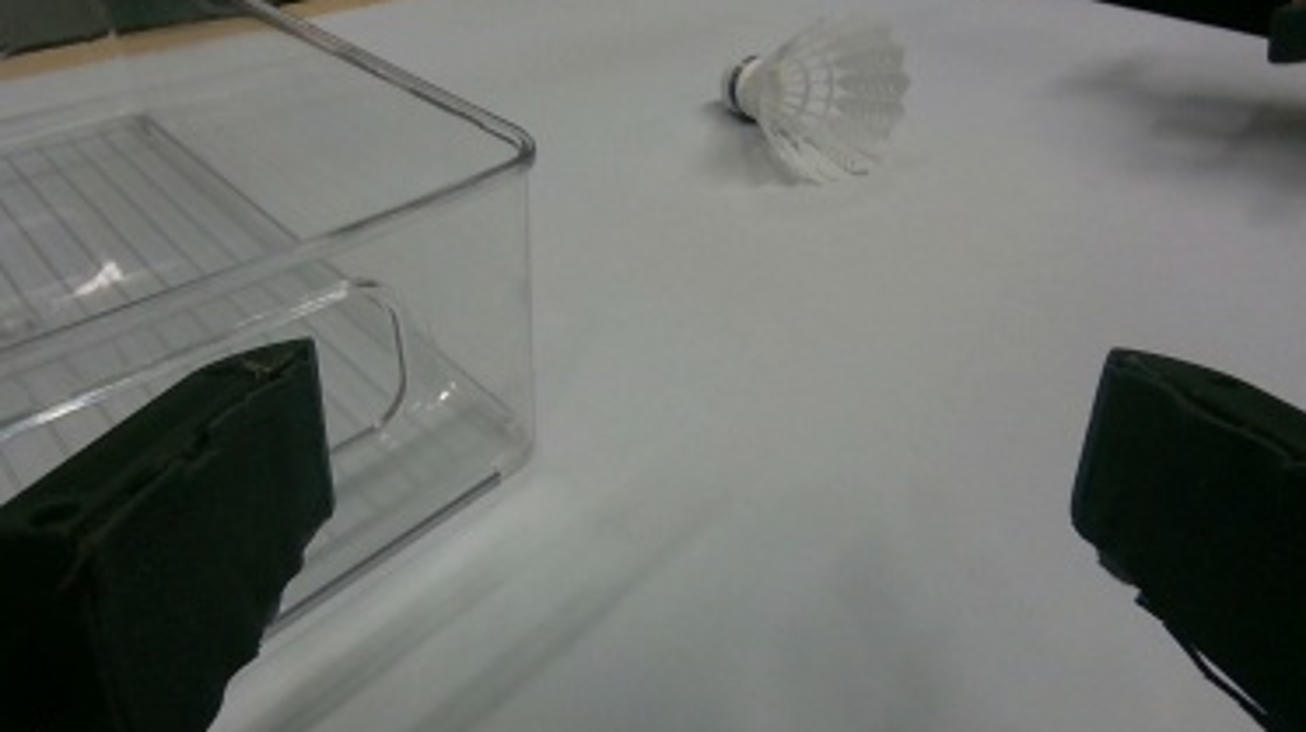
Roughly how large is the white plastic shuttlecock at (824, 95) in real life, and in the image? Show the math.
Physical size ≈ 6.0 cm
Endpoints: (796, 39), (863, 173)
Apparent size = √((863 - 796)² + (173 - 39)²) = 150 px
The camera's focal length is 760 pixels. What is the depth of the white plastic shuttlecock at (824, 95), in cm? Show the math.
Distance = focal length × physical size / apparent size = 760 × 6.0 / 150 = 30.4 cm
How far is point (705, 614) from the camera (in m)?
0.150
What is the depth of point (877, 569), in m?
0.160
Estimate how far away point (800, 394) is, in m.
0.201
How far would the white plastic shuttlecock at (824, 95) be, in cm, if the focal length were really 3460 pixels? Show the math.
Distance = focal length × physical size / apparent size = 3460 × 6.0 / 150 = 138.4 cm
